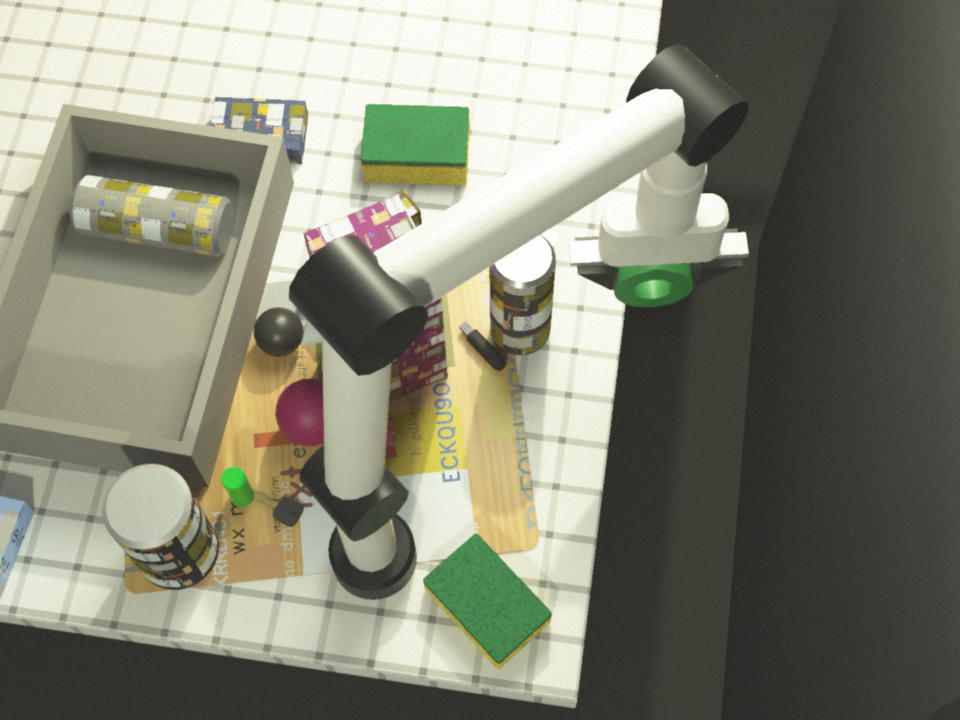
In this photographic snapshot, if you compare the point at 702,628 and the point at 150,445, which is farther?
the point at 702,628

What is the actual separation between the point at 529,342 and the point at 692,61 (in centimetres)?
37.1

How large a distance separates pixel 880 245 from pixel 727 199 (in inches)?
40.20

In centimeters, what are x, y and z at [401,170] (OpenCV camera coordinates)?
(-7.1, -17.1, 127.1)

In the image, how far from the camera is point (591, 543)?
1151 mm

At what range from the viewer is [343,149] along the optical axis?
1310mm

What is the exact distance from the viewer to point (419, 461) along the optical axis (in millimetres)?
1180

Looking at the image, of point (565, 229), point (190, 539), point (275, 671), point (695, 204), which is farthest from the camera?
point (275, 671)

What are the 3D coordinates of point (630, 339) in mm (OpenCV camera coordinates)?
(233, -32, 2184)

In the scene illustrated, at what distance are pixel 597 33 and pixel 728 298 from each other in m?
0.92

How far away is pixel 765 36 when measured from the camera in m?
2.42

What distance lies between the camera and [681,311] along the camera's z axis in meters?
2.20

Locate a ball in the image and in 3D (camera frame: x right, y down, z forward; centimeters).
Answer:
(302,412), at (-14.4, 4.2, 114.1)

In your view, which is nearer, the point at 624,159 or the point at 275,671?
the point at 624,159

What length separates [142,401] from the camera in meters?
1.20

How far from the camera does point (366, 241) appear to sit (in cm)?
105.1

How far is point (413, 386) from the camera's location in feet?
3.92

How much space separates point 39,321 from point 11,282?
6.9 centimetres
